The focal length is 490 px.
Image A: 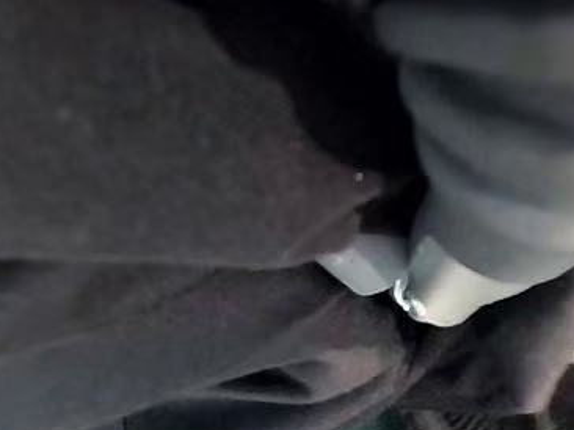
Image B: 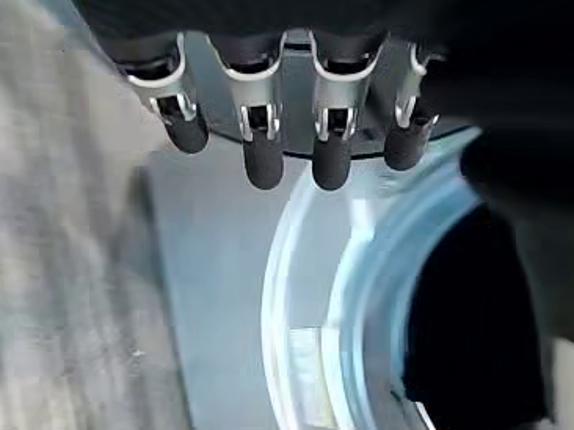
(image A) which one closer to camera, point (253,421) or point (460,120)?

point (460,120)

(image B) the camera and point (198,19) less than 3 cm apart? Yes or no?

no

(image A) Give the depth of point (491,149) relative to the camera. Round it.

7 cm

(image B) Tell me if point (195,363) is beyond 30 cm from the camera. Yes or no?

yes

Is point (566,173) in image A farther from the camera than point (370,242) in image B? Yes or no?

no

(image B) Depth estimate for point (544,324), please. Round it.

8 cm

